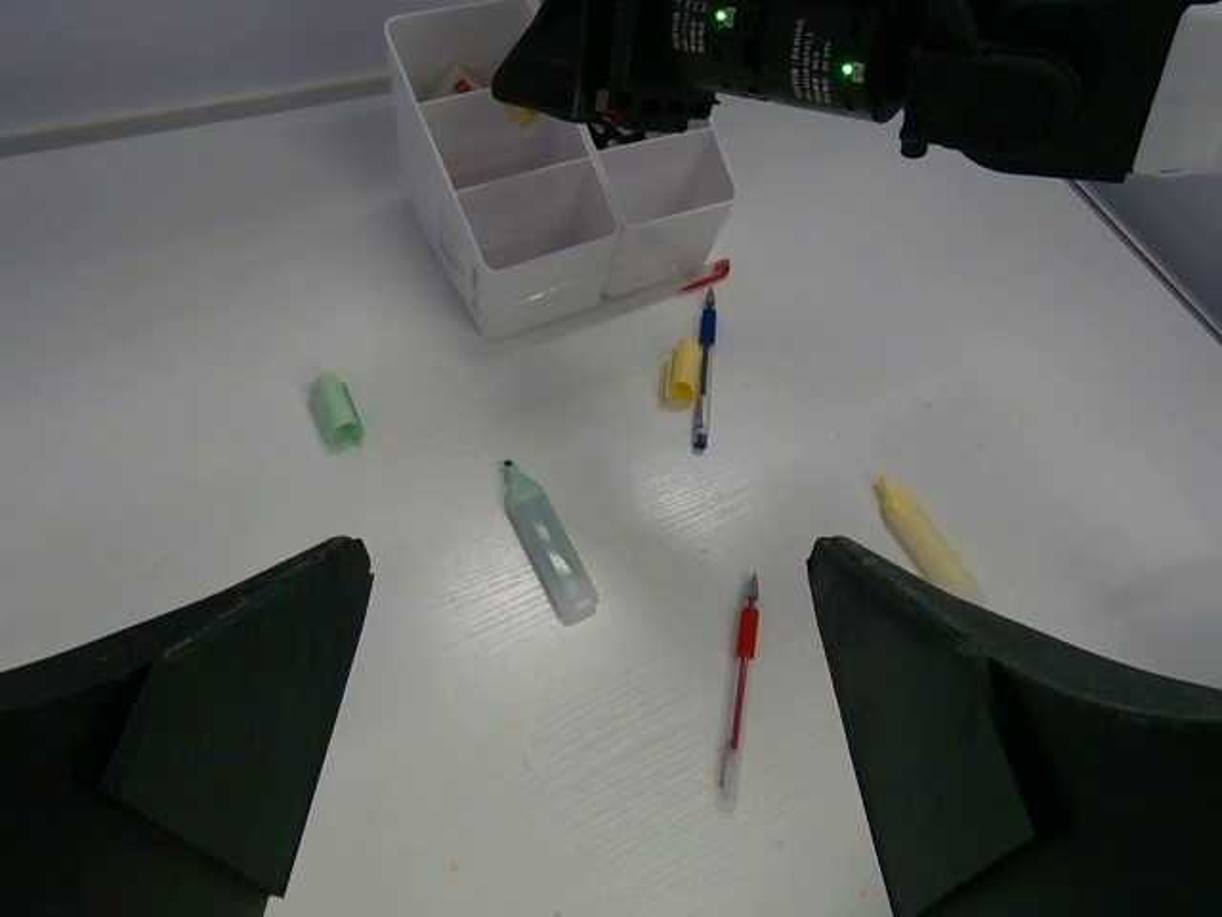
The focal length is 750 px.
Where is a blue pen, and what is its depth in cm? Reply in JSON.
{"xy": [701, 421], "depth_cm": 49.6}
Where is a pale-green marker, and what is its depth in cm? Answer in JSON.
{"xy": [548, 549], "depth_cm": 43.2}
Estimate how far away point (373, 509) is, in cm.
43.3
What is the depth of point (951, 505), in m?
0.507
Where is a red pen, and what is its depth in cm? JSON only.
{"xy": [749, 621], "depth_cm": 43.4}
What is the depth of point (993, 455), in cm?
53.4
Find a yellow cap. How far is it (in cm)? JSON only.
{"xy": [684, 362], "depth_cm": 49.9}
